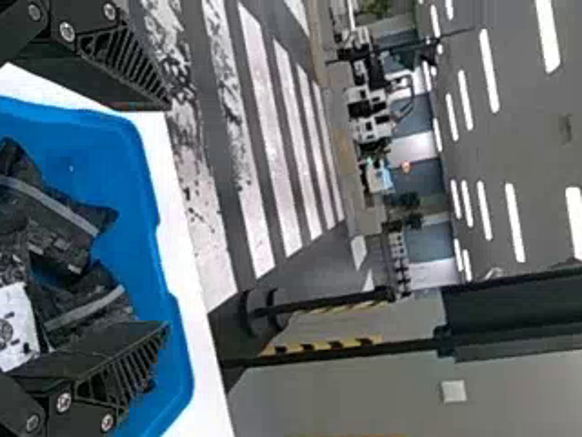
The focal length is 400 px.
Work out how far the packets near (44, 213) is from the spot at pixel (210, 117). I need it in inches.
87.9 inches
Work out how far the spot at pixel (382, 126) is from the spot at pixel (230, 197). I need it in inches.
320.6 inches
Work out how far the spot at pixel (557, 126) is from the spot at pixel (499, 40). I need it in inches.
85.6 inches
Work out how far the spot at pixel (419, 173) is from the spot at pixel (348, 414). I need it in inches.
466.0 inches
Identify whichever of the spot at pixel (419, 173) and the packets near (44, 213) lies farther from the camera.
I think the spot at pixel (419, 173).
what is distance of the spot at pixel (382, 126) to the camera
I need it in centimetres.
The spot at pixel (382, 126) sits about 991.8 centimetres away.
